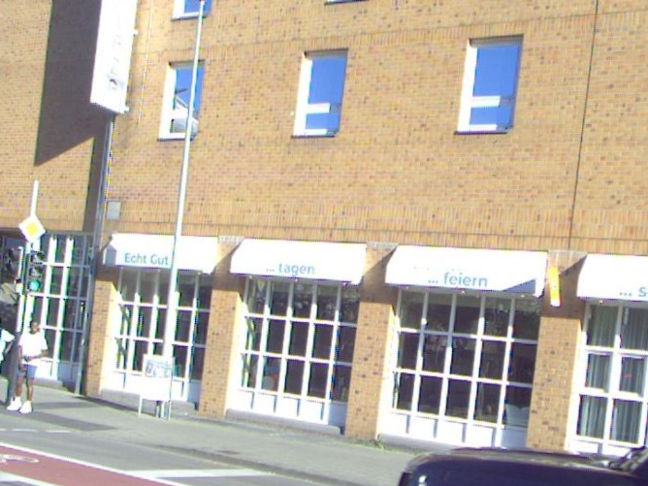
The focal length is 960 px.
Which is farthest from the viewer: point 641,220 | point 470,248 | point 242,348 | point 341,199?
point 242,348

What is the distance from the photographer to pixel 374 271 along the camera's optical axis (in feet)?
64.0

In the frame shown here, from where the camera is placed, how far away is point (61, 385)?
24.0 m

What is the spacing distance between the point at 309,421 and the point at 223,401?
7.24ft

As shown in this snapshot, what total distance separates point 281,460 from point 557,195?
6.96 m

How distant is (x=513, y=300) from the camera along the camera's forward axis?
1805cm

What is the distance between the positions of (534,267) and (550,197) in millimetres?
1304

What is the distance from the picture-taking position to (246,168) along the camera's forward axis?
854 inches

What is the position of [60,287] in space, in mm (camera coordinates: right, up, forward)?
(-6704, -1123, 24593)

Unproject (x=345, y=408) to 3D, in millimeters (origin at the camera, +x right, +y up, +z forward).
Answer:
(452, -3305, 19657)

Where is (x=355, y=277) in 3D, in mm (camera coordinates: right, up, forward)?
(642, -689, 19406)

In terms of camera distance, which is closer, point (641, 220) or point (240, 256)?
point (641, 220)

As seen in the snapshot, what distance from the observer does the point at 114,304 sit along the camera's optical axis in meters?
23.4

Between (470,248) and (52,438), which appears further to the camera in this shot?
(470,248)

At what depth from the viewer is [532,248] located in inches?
701

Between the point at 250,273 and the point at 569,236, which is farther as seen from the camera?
the point at 250,273

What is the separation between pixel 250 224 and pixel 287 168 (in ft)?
4.75

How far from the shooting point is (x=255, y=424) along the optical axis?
804 inches

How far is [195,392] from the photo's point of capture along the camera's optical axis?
71.6 feet

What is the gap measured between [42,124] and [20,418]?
33.1ft

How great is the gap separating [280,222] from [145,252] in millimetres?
3587

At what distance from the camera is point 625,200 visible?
17.1 m

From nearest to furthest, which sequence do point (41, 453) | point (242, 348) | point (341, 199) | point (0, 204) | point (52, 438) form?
point (41, 453) → point (52, 438) → point (341, 199) → point (242, 348) → point (0, 204)
